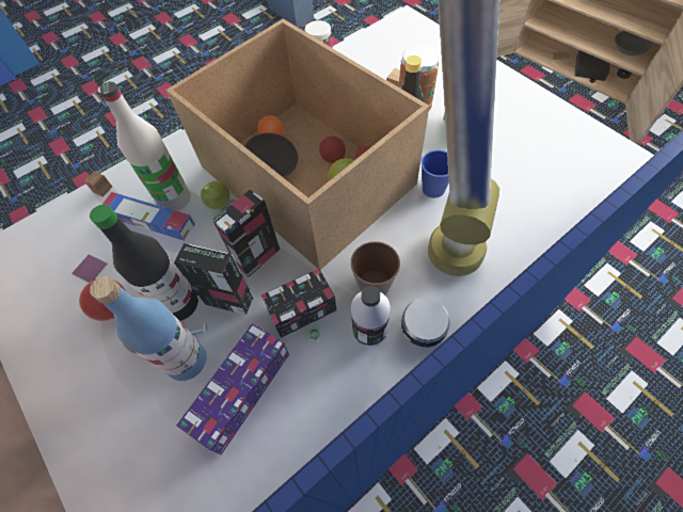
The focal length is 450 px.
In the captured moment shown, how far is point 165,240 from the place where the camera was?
0.949 meters

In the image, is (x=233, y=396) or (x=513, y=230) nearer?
(x=233, y=396)

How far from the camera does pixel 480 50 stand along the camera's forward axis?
0.501 m

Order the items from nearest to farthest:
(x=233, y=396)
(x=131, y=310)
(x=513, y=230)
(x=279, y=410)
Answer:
(x=131, y=310) < (x=233, y=396) < (x=279, y=410) < (x=513, y=230)

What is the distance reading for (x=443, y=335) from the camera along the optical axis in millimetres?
783

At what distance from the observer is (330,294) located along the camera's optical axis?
79.5 centimetres

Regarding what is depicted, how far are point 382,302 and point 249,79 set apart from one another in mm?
596

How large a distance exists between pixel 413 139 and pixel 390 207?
0.170 meters

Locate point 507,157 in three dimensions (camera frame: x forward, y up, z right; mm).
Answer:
(1023, 225, 379)

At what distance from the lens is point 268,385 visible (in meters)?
0.784

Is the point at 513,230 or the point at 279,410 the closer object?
the point at 279,410

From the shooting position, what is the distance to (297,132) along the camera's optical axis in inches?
42.78

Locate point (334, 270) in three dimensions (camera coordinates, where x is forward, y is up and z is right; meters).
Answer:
(0.895, -0.029, -0.014)

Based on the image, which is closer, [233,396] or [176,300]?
[233,396]

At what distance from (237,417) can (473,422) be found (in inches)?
42.17

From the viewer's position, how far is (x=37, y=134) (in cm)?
233.7

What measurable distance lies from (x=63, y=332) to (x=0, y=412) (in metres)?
0.171

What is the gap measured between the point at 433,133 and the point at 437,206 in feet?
0.703

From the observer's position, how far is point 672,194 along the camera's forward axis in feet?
6.476

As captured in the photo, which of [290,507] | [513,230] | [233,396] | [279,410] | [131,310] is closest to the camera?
[290,507]

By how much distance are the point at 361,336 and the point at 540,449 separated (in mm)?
1074

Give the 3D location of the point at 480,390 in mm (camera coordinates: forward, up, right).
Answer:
(1587, -478, 494)

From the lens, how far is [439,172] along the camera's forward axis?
97.3 centimetres
